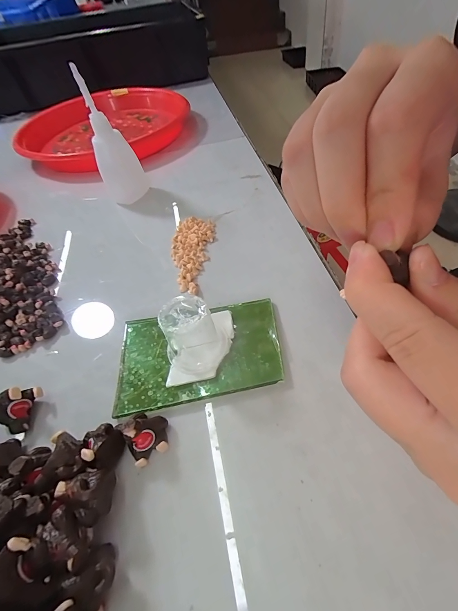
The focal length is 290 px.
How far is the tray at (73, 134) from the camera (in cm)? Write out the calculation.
Edge pixels: (15, 152), (189, 106)
True size ≈ 26.8 cm
Size in pixels = sqrt((189 - 15)^2 + (152 - 106)^2) = 180 px
Distance from the camera = focal length * true size / size in pixels = 290 * 26.8 / 180 = 43.2 cm
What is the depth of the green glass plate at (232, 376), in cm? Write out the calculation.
Edge pixels: (118, 373), (280, 346)
True size ≈ 10.8 cm
Size in pixels = sqrt((280 - 118)^2 + (373 - 346)^2) = 164 px
Distance from the camera = focal length * true size / size in pixels = 290 * 10.8 / 164 = 19.1 cm
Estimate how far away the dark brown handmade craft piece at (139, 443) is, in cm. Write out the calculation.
Edge pixels: (123, 422), (145, 466)
True size ≈ 2.6 cm
Size in pixels = sqrt((145 - 123)^2 + (466 - 422)^2) = 49 px
Distance from the camera = focal length * true size / size in pixels = 290 * 2.6 / 49 = 15.4 cm
